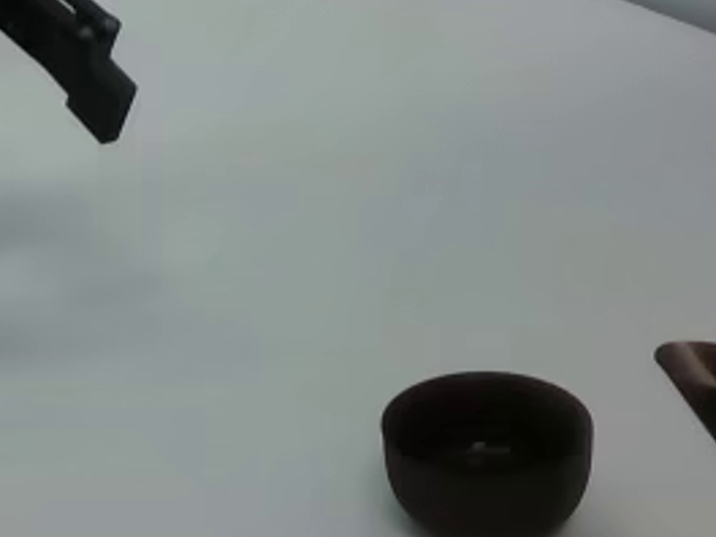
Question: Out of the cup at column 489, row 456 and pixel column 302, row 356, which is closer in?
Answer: The cup at column 489, row 456

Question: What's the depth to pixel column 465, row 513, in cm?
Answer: 39.2 centimetres

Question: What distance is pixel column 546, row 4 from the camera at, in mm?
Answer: 836 millimetres

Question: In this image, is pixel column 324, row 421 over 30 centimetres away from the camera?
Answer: Yes

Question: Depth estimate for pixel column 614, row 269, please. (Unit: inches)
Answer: 21.8 inches

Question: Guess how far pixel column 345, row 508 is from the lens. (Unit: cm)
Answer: 42.3 centimetres

